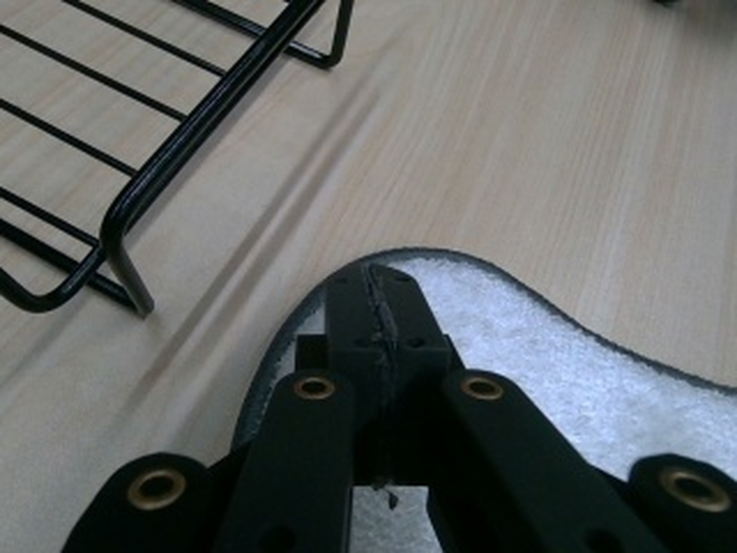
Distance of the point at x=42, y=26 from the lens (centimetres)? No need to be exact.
16 centimetres
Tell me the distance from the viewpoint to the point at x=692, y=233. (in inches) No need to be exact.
7 inches
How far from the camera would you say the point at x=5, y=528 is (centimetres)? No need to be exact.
10 centimetres
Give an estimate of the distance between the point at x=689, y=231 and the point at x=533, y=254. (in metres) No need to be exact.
0.06 metres
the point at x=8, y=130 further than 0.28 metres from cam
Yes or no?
no
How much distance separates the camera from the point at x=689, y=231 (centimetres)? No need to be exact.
17 centimetres
